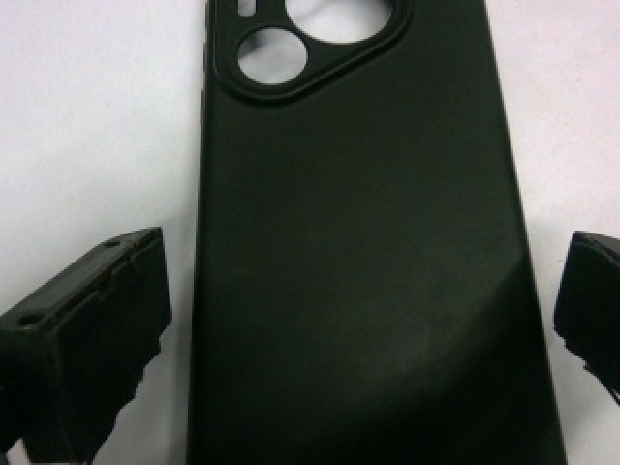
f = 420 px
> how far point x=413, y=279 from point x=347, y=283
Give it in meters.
0.014 metres
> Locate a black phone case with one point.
x=359, y=241
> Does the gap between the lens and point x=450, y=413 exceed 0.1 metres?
No
